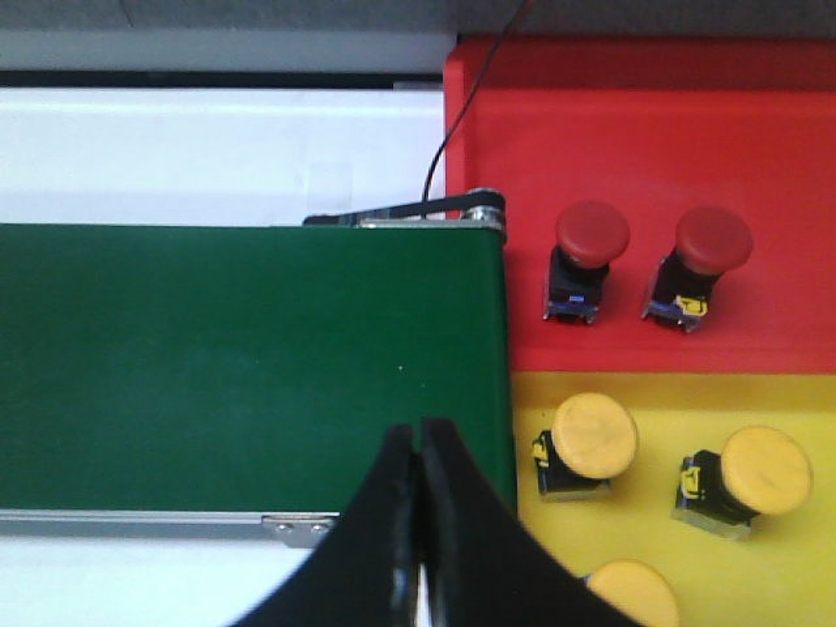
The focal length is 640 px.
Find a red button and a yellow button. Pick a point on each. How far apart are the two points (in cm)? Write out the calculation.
Red button: at (593, 231), depth ≈ 33.4 cm
Yellow button: at (593, 430), depth ≈ 28.6 cm
Offset across the image ≈ 9.4 cm
Depth offset = 33.4 - 28.6 = 4.8 cm
Straight-line distance = √(offset across the image² + depth offset²) = √(9.4² + 4.8²) = 10.6 cm
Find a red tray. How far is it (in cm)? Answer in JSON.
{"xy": [651, 127], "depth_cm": 47.0}
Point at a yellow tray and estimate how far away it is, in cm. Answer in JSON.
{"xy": [773, 578], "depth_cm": 32.7}
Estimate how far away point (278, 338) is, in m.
0.317
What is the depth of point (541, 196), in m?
0.442
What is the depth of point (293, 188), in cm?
45.0
